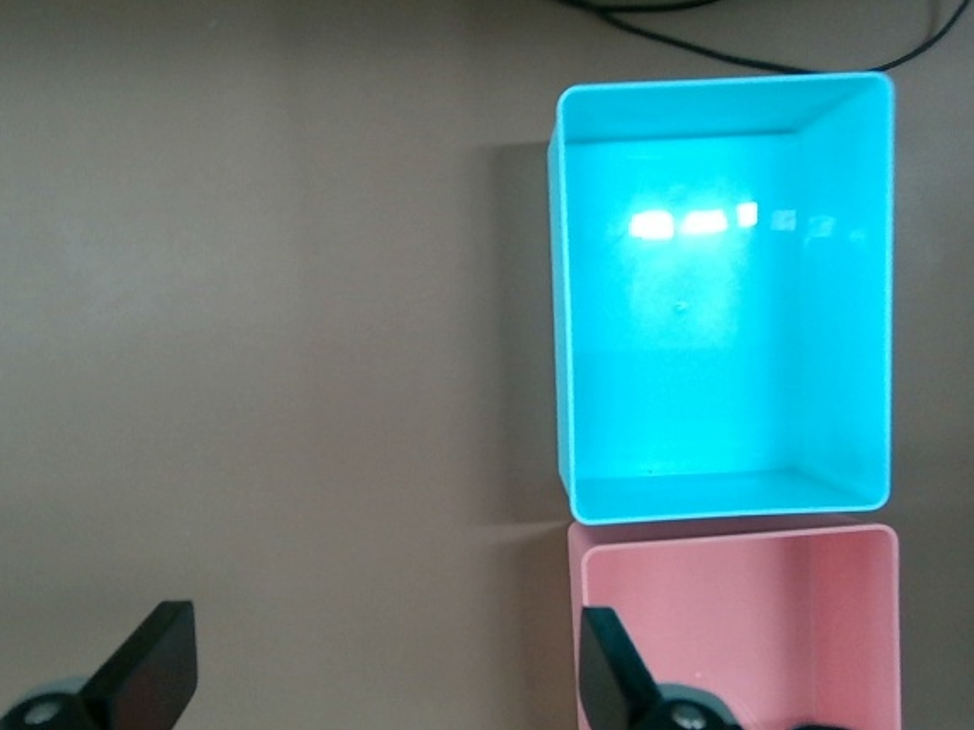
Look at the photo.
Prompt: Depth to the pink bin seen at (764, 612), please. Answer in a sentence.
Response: It's roughly 593 mm from the lens.

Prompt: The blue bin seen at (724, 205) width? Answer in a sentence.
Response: I'd estimate 247 mm.

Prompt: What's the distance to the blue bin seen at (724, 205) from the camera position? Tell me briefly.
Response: 573 mm or so.

